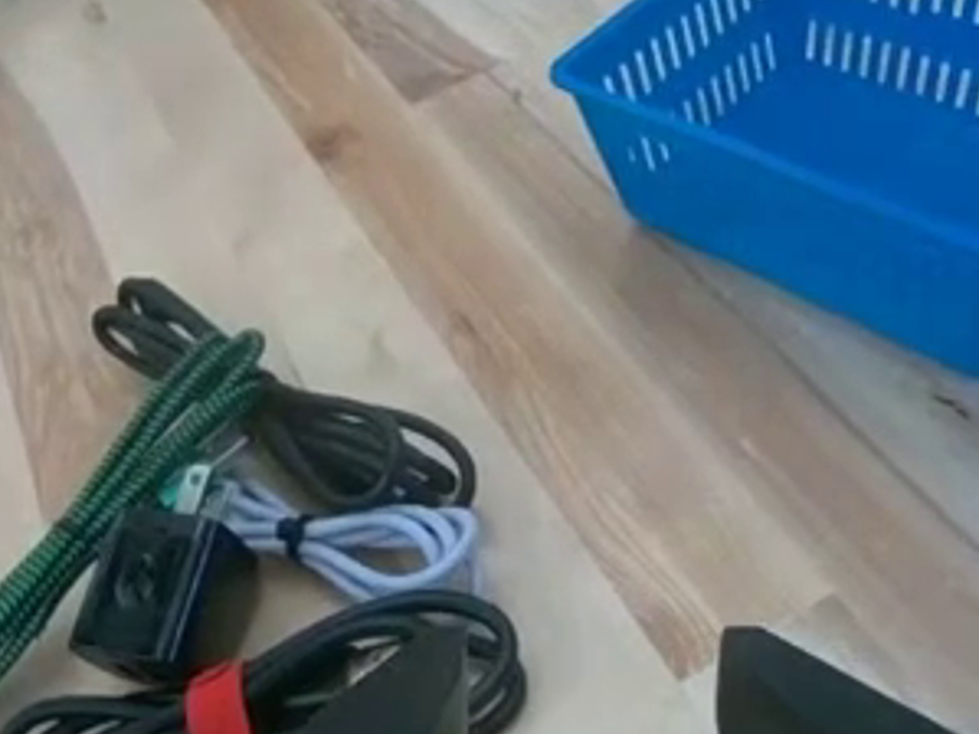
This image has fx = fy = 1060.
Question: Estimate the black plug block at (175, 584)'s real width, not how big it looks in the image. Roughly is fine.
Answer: About 0.04 m across.

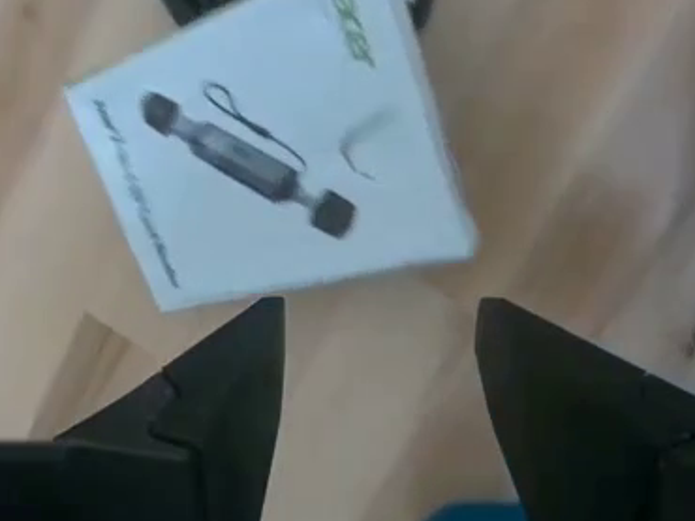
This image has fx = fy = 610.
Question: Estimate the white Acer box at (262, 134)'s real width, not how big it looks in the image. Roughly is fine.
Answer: About 0.08 m across.

